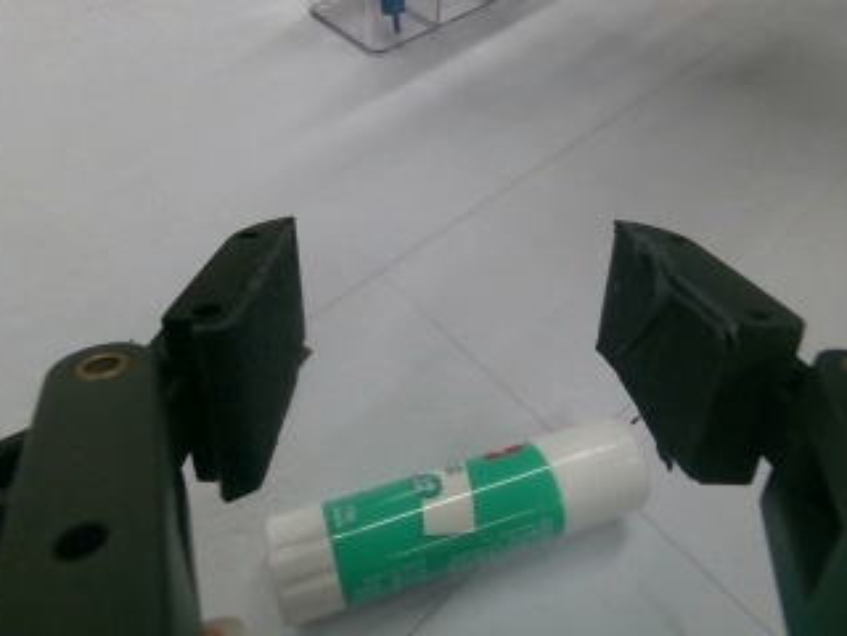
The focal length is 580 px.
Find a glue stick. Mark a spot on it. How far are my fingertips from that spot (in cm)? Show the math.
Where the fingertips would meet: pixel (440, 293), depth: about 10.8 cm
Glue stick: pixel (358, 547), depth: about 13.2 cm
Ahead = object depth - fingertip depth = 13.2 - 10.8 = 2.4 cm
Right of the fingertips: about -1.8 cm
Down from the fingertips: about 5.7 cm
Straight-line distance = sqrt(ahead^2 + right^2 + down^2) = sqrt(2.4^2 + (-1.8)^2 + 5.7^2) = 6.4 cm
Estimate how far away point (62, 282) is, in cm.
19.9
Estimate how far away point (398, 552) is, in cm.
13.4
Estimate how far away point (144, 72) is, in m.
0.269
